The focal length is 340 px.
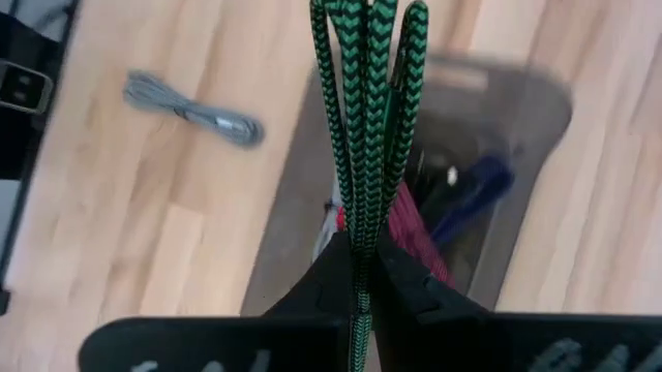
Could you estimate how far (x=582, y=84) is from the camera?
0.748 ft

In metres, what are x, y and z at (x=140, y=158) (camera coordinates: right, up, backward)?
(-0.191, 0.030, -0.340)

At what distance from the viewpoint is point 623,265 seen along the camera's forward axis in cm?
21.4

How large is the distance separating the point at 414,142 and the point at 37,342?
451 millimetres

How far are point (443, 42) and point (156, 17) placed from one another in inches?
11.41

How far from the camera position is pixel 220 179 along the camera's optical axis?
0.309 m

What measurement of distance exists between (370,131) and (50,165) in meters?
0.447

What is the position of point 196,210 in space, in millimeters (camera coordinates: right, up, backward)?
(-124, -21, -315)

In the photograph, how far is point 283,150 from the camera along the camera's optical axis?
29.2cm

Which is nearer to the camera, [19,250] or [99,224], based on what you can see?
[99,224]

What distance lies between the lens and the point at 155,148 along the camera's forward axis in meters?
0.335

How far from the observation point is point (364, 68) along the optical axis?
0.069m

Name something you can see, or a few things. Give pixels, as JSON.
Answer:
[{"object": "green-and-black braided USB-C cable", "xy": [361, 123]}]

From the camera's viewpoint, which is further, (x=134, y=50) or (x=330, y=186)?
(x=134, y=50)

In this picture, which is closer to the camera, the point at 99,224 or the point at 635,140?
the point at 635,140

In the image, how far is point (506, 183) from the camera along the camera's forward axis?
0.225 meters

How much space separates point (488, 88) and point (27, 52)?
0.461 m

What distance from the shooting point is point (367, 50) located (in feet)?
0.218
